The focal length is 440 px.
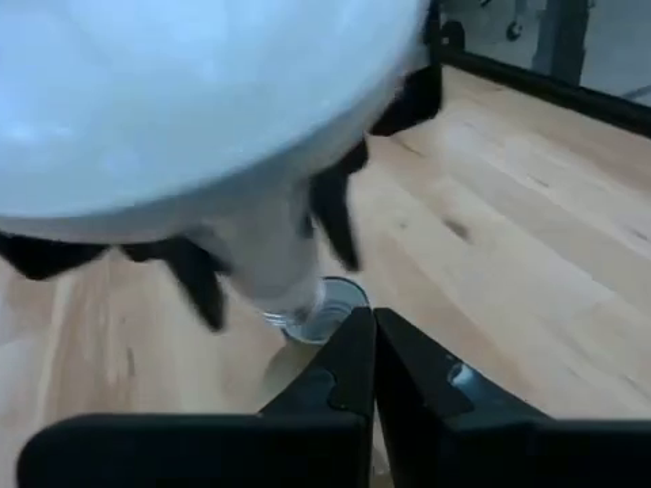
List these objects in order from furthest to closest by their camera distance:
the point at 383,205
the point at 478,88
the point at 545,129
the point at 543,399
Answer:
the point at 478,88
the point at 545,129
the point at 383,205
the point at 543,399

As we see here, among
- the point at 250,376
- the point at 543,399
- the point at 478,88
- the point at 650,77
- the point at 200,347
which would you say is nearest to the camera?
the point at 543,399

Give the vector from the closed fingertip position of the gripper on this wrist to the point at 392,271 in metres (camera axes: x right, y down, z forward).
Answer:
(0.036, 0.001, 0.210)

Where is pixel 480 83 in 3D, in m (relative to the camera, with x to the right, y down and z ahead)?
(0.203, -0.210, 0.574)

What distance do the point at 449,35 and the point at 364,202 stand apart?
46.2 cm

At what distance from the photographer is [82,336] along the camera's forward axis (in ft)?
1.043

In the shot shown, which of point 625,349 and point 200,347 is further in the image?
point 200,347

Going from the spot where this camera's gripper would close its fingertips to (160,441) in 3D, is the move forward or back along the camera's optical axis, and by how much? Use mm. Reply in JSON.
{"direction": "back", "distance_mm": 74}

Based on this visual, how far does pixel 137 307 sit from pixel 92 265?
88 millimetres

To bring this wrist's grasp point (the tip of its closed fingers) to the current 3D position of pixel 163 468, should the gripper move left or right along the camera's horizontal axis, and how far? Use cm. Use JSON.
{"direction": "left", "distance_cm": 2.5}

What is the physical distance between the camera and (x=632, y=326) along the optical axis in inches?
9.74

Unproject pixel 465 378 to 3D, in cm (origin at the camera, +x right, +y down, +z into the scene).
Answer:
(2.2, 2.1, 6.9)

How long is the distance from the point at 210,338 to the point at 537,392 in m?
0.200

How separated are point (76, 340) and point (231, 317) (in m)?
0.114

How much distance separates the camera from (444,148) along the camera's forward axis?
0.451 meters

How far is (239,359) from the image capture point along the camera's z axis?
278 millimetres

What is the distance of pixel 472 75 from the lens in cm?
60.0

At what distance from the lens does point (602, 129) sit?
1.414ft

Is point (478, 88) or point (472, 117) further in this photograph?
point (478, 88)

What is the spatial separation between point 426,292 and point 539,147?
0.748 feet

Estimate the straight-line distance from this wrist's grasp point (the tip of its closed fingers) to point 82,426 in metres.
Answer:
0.081

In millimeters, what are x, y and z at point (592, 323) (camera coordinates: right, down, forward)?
(156, 46, 254)

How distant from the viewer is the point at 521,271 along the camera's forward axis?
29.7cm

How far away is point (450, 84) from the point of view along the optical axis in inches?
23.07

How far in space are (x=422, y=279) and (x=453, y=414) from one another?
0.253m

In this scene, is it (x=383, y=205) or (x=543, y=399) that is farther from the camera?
(x=383, y=205)

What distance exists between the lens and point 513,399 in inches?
2.49
